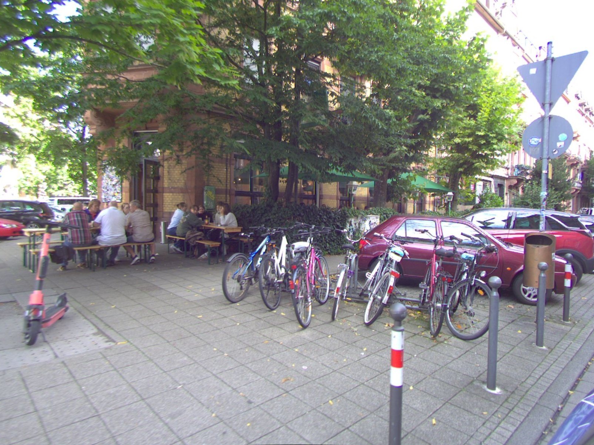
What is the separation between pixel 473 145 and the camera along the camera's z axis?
1621 centimetres

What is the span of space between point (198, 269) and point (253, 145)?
2.64m

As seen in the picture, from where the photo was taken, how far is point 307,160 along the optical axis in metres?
7.49

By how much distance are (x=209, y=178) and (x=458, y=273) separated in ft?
28.7

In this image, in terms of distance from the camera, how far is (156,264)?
793 cm

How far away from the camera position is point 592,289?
7450 millimetres

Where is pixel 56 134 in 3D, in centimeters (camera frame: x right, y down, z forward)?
(-1867, -660, 2855)

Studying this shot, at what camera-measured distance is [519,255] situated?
617cm

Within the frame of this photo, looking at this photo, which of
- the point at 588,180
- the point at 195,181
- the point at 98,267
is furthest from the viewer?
the point at 588,180

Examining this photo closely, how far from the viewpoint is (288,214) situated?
974 centimetres

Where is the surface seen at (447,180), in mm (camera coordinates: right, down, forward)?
(8000, -2149, 19645)

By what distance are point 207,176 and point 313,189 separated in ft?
18.4

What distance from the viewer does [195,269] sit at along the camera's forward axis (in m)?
7.47

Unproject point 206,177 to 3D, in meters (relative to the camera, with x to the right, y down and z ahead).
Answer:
(-2.99, -1.44, 12.20)

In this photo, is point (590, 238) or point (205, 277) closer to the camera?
point (205, 277)

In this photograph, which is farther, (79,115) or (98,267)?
(98,267)

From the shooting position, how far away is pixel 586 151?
56978mm

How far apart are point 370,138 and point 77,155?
98.1ft

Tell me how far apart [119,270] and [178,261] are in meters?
1.38

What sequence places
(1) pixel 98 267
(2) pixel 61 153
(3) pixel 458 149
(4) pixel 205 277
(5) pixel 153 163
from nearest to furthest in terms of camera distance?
(4) pixel 205 277 → (1) pixel 98 267 → (5) pixel 153 163 → (3) pixel 458 149 → (2) pixel 61 153

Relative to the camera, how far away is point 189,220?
29.9 feet

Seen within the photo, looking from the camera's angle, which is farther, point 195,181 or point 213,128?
point 195,181

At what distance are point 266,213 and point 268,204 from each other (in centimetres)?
26
